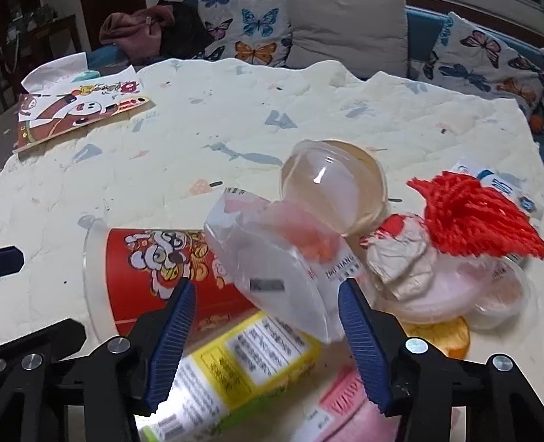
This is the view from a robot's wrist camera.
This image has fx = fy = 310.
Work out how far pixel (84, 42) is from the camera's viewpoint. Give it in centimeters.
~225.5 centimeters

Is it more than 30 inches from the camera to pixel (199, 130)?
no

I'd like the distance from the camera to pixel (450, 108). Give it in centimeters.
~41.7 centimeters

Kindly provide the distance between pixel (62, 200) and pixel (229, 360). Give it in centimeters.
~29.9 centimeters

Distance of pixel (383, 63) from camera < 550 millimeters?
no

